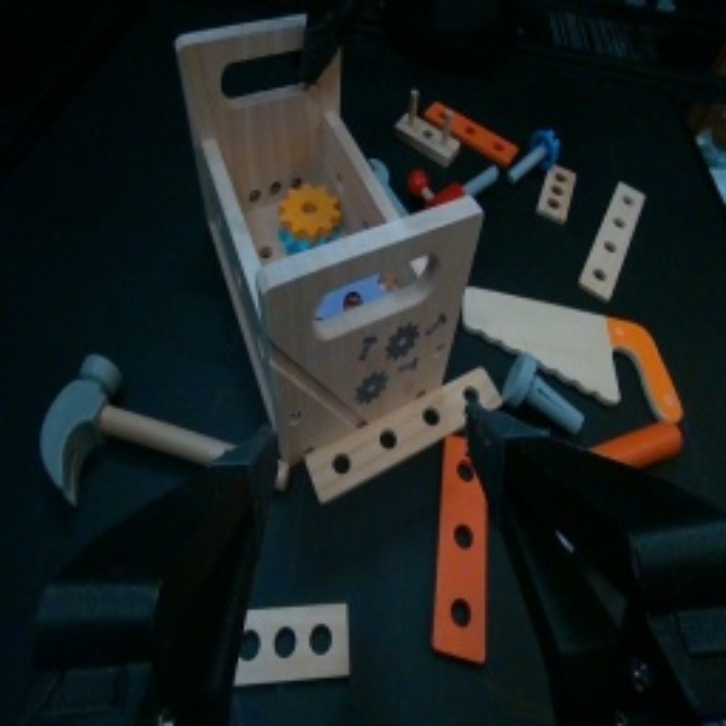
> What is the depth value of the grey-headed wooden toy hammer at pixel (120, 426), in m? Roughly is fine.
around 0.27m
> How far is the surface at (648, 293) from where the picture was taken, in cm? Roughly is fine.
around 38cm
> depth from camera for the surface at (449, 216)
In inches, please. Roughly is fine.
around 9in
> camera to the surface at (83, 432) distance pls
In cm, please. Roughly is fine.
around 27cm
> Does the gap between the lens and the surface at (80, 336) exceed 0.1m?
yes
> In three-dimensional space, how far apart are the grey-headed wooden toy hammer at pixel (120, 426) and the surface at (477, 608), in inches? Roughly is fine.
around 9in
